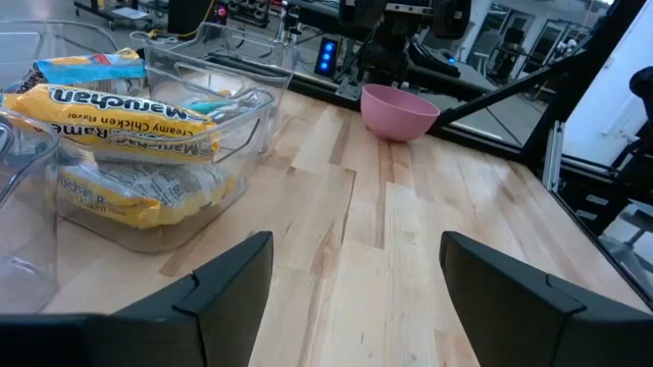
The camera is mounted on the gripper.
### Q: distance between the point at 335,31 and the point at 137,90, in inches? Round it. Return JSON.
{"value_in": 36}

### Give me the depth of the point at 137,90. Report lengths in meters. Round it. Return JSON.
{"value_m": 0.32}

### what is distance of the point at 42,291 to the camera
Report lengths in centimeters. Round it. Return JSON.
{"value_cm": 21}

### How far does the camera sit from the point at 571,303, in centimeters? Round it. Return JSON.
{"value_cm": 6}

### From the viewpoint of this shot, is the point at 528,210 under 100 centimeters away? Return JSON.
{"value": true}

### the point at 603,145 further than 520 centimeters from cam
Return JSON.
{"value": false}

